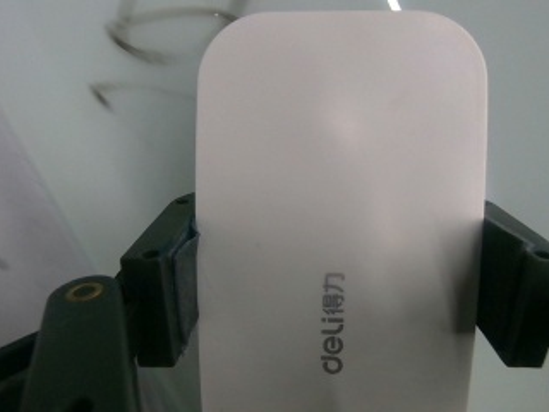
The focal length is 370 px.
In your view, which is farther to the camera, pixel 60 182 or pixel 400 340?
pixel 60 182

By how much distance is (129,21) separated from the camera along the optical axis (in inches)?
4.31

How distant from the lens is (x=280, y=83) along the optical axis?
0.250 feet

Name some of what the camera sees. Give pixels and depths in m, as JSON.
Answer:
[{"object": "eraser", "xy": [338, 213], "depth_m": 0.078}, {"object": "scribbles", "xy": [148, 43], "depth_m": 0.109}]

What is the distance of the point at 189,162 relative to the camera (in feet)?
0.368

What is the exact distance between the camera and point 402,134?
0.247 feet

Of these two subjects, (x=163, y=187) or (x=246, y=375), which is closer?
(x=246, y=375)

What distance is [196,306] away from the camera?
0.083 m

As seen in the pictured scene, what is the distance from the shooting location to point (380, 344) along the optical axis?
0.079 metres

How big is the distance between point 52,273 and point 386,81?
108 mm

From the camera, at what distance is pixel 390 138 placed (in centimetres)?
7.5

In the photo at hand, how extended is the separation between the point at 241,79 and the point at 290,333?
5.5cm

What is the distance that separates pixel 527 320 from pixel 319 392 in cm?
4.5

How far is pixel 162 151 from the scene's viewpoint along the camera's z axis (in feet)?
0.372

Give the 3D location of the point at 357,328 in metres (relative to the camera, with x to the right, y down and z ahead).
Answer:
(0.018, 0.026, 0.079)

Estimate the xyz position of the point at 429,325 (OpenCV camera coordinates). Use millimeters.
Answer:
(33, 26, 78)

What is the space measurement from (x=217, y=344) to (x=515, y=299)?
63 millimetres
